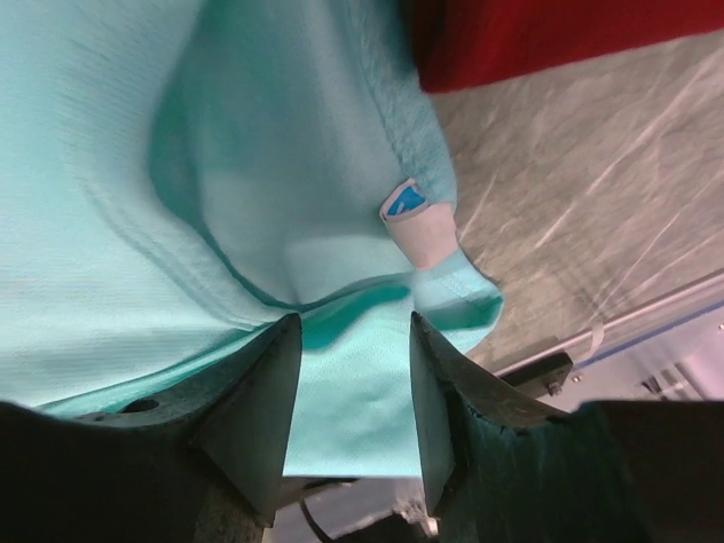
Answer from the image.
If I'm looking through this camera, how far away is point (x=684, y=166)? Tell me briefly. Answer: It's 169 millimeters away.
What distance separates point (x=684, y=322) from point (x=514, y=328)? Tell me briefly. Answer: My estimate is 215 millimeters.
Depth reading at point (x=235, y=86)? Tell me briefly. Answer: Point (x=235, y=86) sits about 87 millimeters away.
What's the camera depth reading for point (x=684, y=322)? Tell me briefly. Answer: Roughly 362 millimeters from the viewpoint.
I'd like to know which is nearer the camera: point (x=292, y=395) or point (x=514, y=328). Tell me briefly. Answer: Going with point (x=292, y=395).
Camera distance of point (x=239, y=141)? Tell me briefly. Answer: That's 97 millimeters.
